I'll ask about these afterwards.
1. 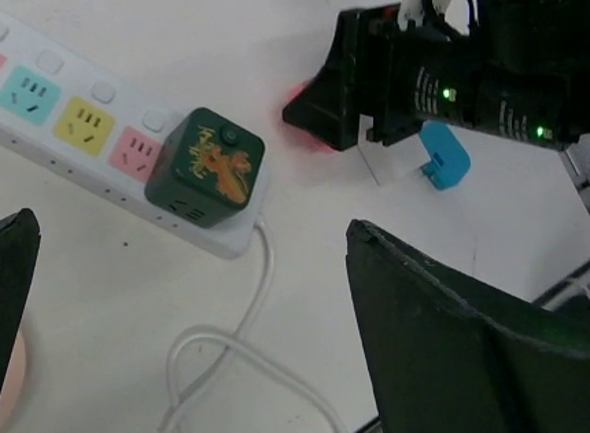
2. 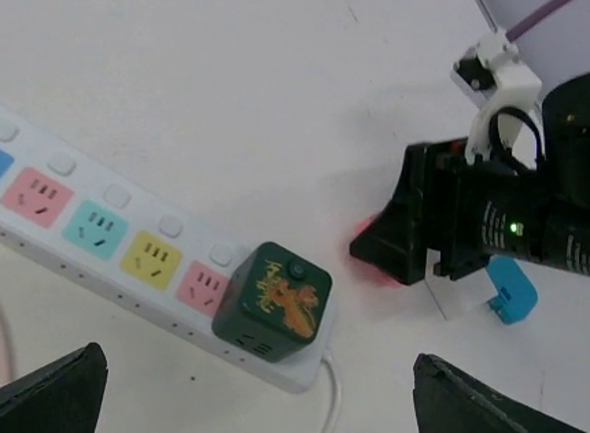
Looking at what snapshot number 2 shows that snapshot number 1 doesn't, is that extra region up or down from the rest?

up

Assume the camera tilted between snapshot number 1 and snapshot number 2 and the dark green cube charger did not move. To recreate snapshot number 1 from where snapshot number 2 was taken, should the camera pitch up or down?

down

